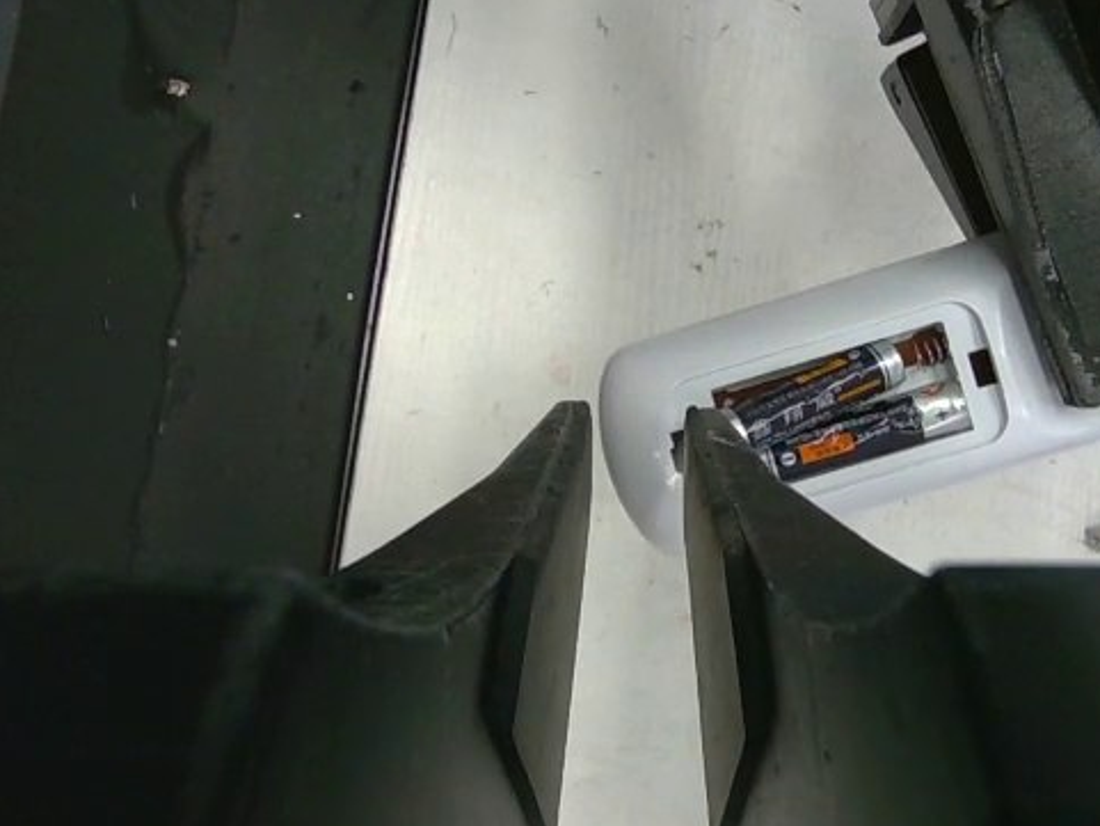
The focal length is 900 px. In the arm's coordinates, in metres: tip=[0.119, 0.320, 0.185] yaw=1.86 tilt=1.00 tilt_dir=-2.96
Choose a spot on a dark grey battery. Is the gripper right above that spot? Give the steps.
Dark grey battery: pixel (810, 399)
Spot straight below the gripper: (617, 430)
Offset right in the picture ~ 0.034 m
Offset up in the picture ~ 0.006 m
Picture right, in the arm's axes = (cos(yaw), sin(yaw)) = (cos(1.86), sin(1.86)) = (-0.285, 0.958)
Picture up, in the arm's axes = (-sin(yaw), cos(yaw)) = (-0.958, -0.285)
Move = offset right * picture right + offset up * picture up = 0.034 * (-0.285, 0.958) + 0.006 * (-0.958, -0.285) = (-0.015, 0.031) m
New position = tip + move = (0.119, 0.320) + (-0.015, 0.031) = (0.104, 0.351) m
Distance to move = sqrt((-0.015)**2 + 0.031**2) = 0.034 m
Lined up (within 0.02 m)? 0.034 >= 0.02, so no
